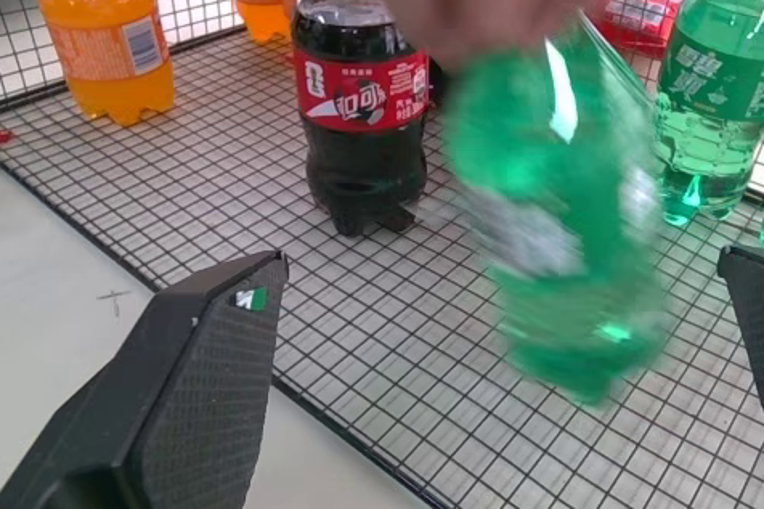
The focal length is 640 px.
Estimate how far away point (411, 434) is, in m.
0.241
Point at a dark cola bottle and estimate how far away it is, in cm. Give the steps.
Position in the image: (361, 77)
Endpoints: (298, 88), (427, 77)
Size in the image = √((427 − 298)² + (88 − 77)²) = 129 px
Real size ≈ 5.8 cm
Depth = focal length × real size ÷ size in the image = 640 × 5.8 ÷ 129 = 28.8 cm
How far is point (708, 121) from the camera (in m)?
0.299
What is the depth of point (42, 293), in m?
0.286
